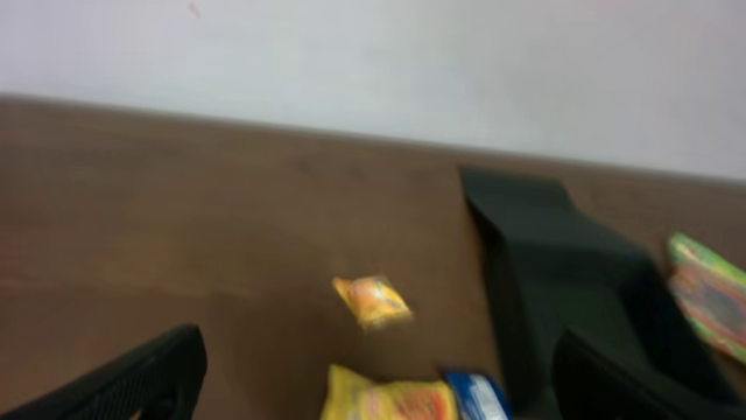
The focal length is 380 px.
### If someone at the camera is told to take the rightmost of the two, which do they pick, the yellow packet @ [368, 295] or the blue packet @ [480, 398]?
The blue packet

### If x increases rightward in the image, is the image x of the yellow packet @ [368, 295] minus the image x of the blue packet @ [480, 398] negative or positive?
Negative

